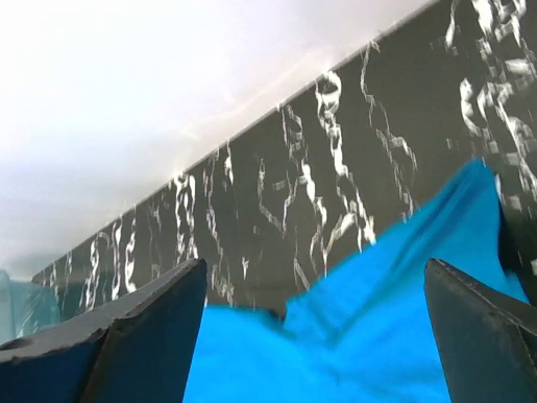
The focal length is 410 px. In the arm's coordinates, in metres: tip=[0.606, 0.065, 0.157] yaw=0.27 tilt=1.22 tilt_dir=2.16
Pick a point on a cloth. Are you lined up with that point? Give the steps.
Cloth: pixel (339, 383)
Spot straight below the gripper: (457, 286)
Offset right in the picture ≈ -0.093 m
Offset up in the picture ≈ -0.065 m
Picture right, in the arm's axes = (cos(yaw), sin(yaw)) = (cos(0.27), sin(0.27)) = (0.964, 0.267)
Picture up, in the arm's axes = (-sin(yaw), cos(yaw)) = (-0.267, 0.964)
Move = offset right * picture right + offset up * picture up = -0.093 * (0.964, 0.267) + (-0.065) * (-0.267, 0.964) = (-0.072, -0.087) m
Target = tip + move = (0.606, 0.065) + (-0.072, -0.087) = (0.534, -0.022) m
Length of the move = sqrt((-0.072)^2 + (-0.087)^2) = 0.113 m
Lined up (within 0.02 m)? 0.113 >= 0.02, so no
